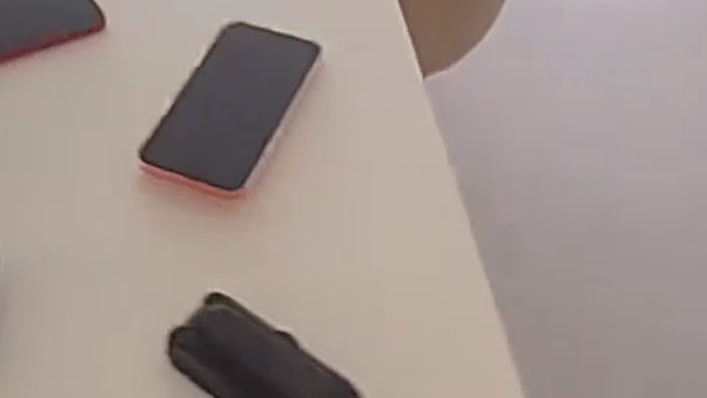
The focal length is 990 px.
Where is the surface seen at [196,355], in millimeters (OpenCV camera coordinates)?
(-86, 86, 545)

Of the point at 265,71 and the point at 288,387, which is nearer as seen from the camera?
the point at 288,387

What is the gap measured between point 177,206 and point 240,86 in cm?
10.1

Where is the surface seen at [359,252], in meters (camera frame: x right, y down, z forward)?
(0.003, 0.037, 0.714)

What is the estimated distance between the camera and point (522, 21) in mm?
2630

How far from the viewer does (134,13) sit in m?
0.754

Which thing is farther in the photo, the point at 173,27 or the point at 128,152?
the point at 173,27

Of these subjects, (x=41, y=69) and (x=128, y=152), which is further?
(x=41, y=69)

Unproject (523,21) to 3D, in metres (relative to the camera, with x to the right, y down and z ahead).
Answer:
(0.428, -0.457, 2.629)

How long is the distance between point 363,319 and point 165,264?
156 millimetres

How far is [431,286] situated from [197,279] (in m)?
0.176

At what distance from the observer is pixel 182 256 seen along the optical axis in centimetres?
64.9

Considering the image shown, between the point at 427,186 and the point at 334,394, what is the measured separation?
0.723 ft

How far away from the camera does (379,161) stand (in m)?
0.710

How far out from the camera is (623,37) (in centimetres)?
276.5

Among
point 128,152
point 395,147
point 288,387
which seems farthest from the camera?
point 395,147

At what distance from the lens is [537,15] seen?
261.8 centimetres

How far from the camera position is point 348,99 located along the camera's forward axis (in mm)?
709

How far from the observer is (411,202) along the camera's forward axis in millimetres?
723

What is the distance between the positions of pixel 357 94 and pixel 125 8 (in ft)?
0.654

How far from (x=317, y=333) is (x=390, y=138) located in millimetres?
145

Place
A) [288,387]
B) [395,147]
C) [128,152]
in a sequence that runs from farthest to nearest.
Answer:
[395,147], [128,152], [288,387]

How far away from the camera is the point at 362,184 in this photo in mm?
706
